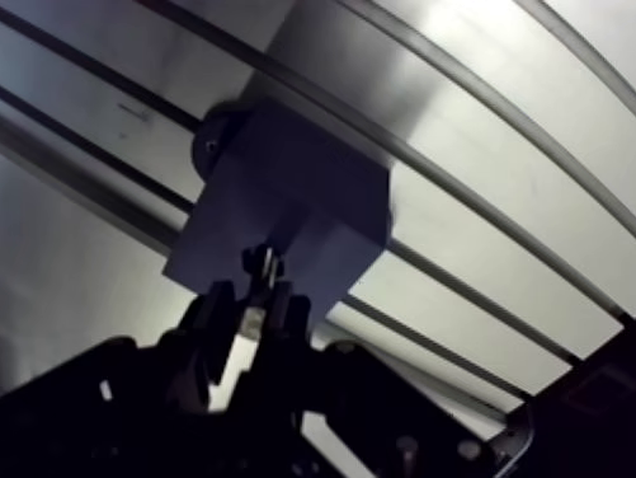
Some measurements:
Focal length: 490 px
The range from the camera to the spot at pixel <240, 268> is 209 mm.
Measured in 3D, the distance from the spot at pixel <9, 252> to the spot at pixel <240, 268> is 227 mm.
A straight line from the spot at pixel <156, 294> to the spot at pixel <465, 295> would be 200 mm long.
The depth of the spot at pixel <323, 252> is 198 mm.
